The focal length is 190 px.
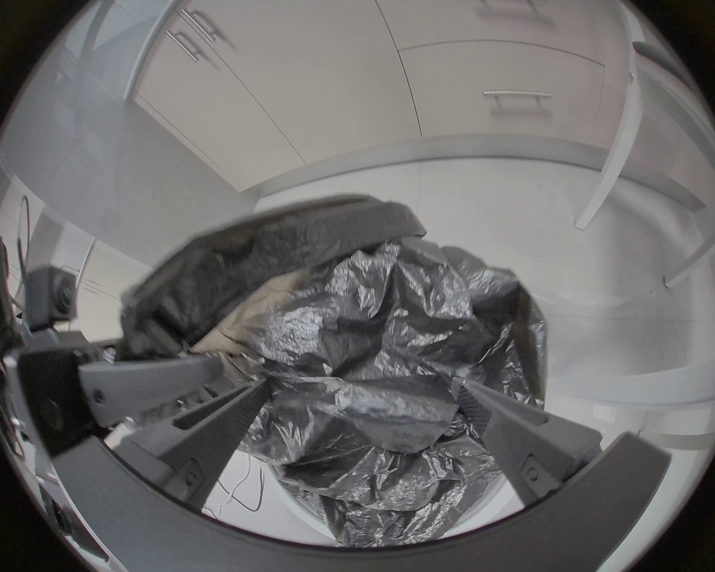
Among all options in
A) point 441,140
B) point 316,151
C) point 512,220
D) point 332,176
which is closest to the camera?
point 512,220

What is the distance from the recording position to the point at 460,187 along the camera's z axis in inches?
17.01

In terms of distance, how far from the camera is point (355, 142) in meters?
0.47

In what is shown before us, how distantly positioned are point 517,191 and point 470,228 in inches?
7.21

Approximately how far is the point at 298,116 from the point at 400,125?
0.897 feet

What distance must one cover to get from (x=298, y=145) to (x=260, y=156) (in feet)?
0.54

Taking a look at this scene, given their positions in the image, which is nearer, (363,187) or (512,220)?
(512,220)

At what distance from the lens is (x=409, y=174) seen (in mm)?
518

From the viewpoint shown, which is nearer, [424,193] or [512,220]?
[512,220]

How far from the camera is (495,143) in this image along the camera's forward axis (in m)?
0.37

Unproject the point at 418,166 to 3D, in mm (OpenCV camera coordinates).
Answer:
(190, -363, 516)

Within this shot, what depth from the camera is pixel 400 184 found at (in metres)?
0.52

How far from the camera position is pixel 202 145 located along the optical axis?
0.49 m

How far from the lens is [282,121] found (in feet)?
1.37

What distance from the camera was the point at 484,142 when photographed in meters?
0.38

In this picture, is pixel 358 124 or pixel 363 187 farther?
pixel 363 187

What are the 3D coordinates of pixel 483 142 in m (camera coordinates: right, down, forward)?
(0.339, -0.383, 0.380)

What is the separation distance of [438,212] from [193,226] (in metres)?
0.85

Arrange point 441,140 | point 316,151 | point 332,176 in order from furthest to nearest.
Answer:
point 332,176 → point 316,151 → point 441,140

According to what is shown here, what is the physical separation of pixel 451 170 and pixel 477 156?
10.9 cm

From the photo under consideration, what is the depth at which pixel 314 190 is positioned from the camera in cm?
67.8

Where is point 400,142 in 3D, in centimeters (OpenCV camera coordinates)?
(12.2, -39.0, 44.4)

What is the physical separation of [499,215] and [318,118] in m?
0.51
